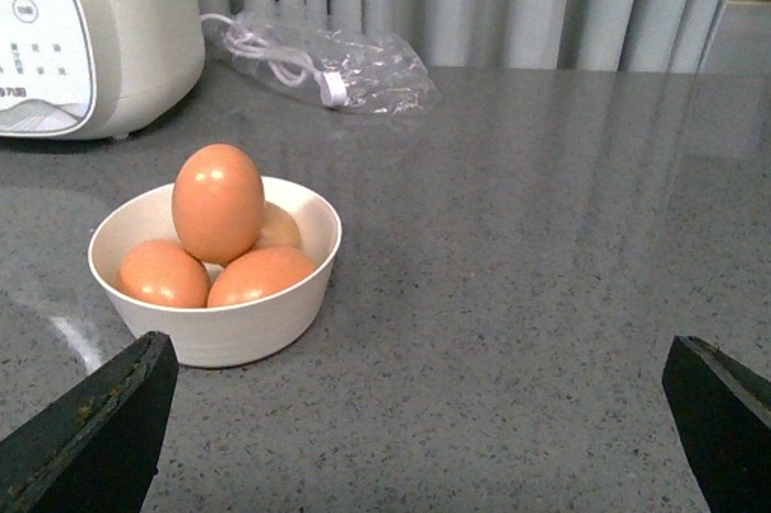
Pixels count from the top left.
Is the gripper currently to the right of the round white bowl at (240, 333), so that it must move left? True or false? True.
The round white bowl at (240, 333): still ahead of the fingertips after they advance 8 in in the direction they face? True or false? False.
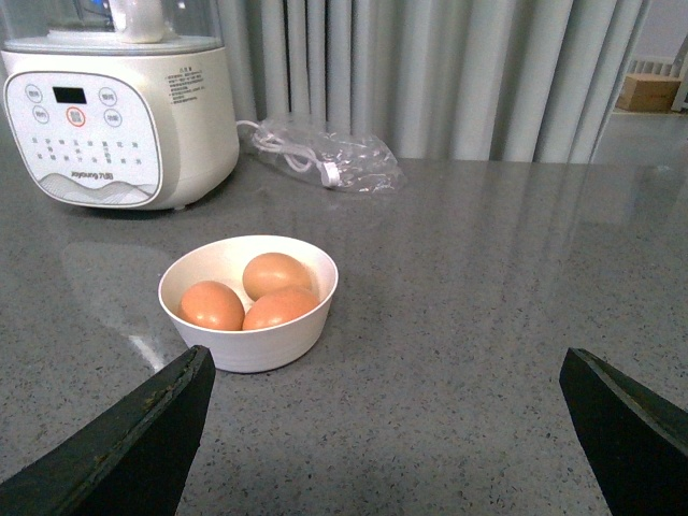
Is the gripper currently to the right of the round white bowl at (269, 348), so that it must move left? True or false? True.
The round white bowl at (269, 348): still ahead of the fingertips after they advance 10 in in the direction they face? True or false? False.
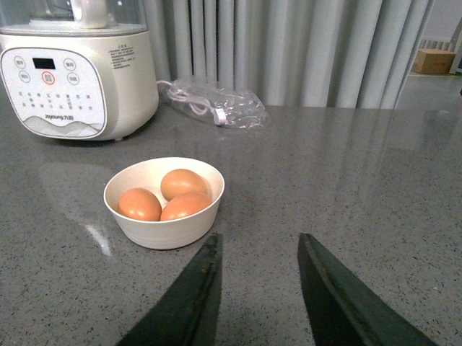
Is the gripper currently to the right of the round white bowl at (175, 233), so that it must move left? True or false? True.
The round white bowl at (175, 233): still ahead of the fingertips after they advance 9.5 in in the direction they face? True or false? False.
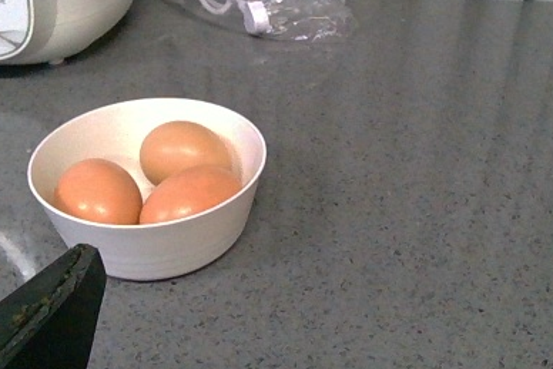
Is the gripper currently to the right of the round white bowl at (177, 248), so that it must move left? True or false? True.
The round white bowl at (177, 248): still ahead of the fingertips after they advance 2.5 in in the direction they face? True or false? True.
